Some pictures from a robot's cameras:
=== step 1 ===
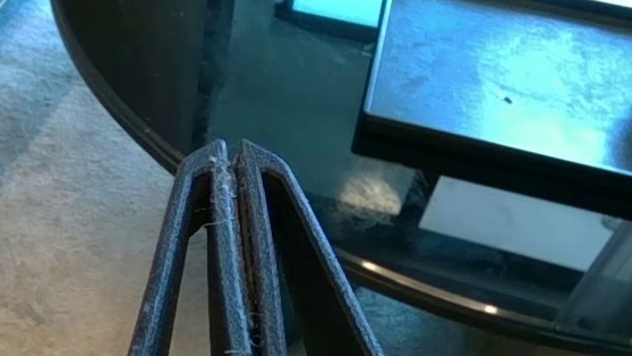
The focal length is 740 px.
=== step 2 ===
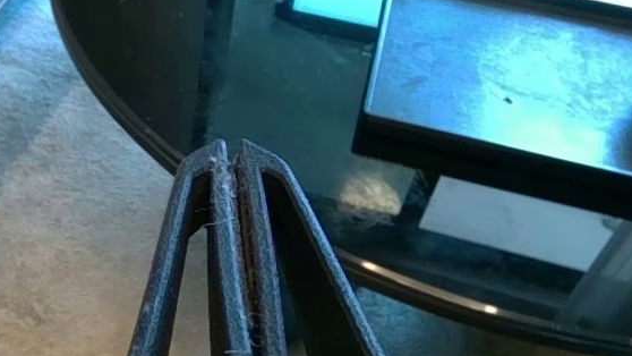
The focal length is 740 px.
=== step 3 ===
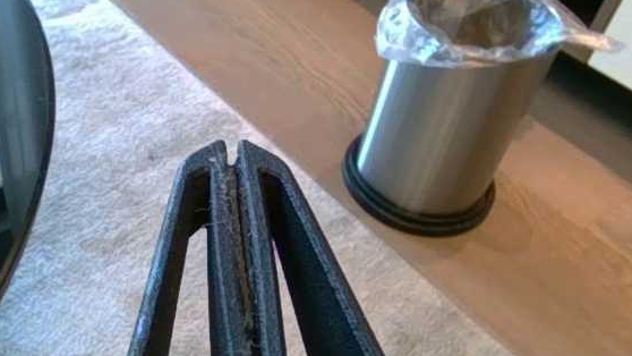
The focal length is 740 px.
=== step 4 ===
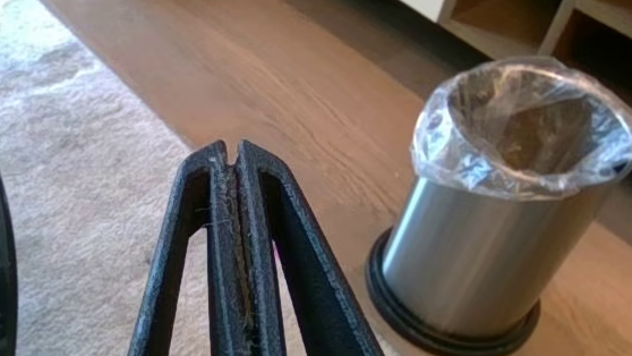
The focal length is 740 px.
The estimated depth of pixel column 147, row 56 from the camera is 1.347 m.
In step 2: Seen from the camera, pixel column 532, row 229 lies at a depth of 0.556 m.
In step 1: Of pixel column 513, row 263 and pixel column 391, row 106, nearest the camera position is pixel column 513, row 263.
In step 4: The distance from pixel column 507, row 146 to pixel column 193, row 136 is 0.501 m.
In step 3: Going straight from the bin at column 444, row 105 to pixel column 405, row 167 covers 0.130 m.
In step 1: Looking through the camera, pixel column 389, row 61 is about 0.658 m away.
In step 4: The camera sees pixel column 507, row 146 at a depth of 0.957 m.
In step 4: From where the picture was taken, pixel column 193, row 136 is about 1.215 m away.
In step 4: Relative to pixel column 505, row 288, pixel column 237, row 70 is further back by 0.436 m.
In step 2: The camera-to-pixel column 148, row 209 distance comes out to 1.075 m.
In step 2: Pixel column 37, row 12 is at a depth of 1.377 m.
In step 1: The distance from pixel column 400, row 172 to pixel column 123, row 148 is 0.693 m.
